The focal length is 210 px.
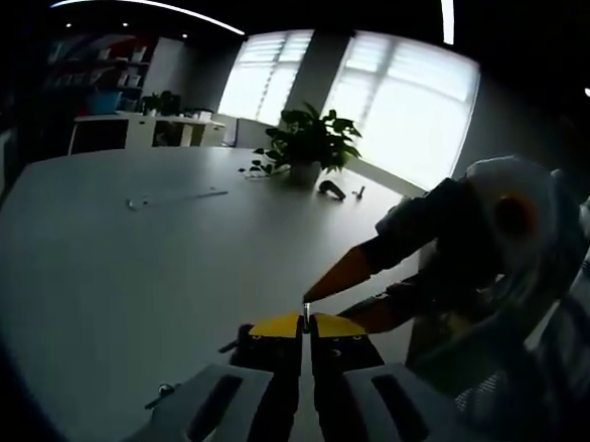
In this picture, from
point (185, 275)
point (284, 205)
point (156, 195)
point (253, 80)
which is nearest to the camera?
point (185, 275)

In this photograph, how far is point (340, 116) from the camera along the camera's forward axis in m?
2.423

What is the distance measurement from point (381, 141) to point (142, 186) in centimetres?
239.0

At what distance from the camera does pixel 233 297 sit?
27.9cm

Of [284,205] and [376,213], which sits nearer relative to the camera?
[284,205]

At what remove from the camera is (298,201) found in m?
0.715

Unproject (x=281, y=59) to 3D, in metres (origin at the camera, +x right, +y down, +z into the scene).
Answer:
(-0.250, -2.627, 2.763)

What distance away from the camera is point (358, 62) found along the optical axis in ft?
6.925

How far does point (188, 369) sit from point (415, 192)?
2.452 m

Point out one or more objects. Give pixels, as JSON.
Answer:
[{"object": "small cotter pin", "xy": [307, 312]}]

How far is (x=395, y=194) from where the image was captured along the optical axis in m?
1.571

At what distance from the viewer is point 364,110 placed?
223.3 cm

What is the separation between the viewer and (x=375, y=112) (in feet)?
7.124

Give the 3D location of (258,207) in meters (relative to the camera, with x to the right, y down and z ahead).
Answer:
(-0.100, -0.035, 0.575)

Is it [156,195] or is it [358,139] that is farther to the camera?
[358,139]

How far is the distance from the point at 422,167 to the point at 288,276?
2270 mm

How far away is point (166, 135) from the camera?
3287mm

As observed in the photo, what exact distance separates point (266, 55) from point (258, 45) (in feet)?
1.415
